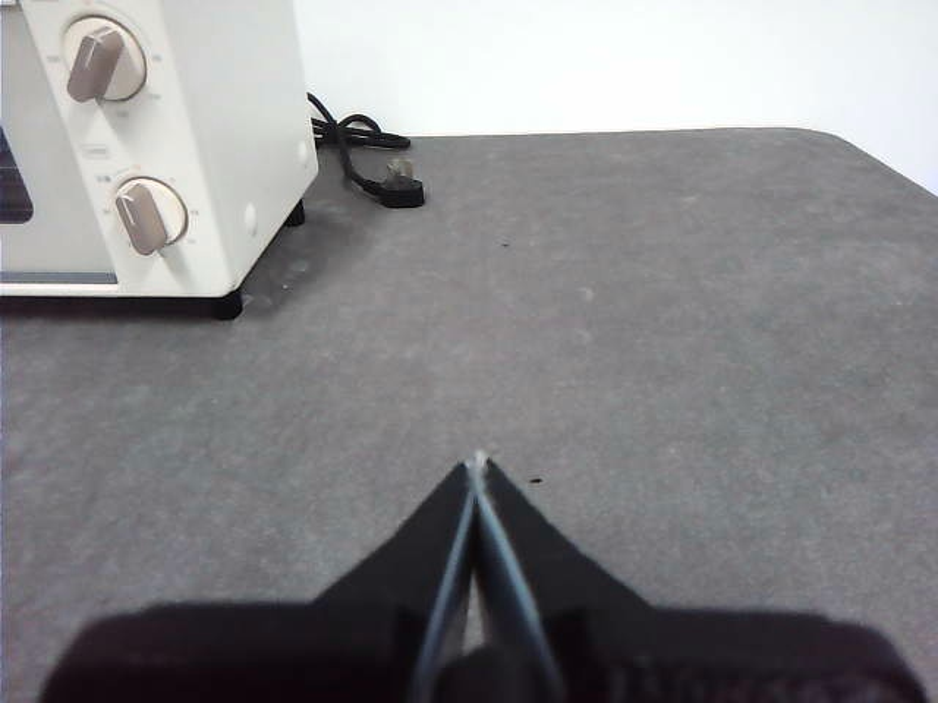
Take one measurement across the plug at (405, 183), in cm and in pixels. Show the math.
Physical span ≈ 3.3 cm
Edge pixels: (383, 183), (421, 183)
Apparent span = 421 − 383 = 38 px
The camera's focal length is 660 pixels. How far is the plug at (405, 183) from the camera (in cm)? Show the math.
Depth = focal length × physical span / apparent span = 660 × 3.3 / 38 = 57.3 cm
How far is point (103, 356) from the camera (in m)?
0.372
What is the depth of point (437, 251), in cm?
48.4
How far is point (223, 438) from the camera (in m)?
0.315
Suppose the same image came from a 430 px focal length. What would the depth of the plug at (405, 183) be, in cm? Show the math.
Depth = focal length × physical span / apparent span = 430 × 3.3 / 38 = 37.3 cm
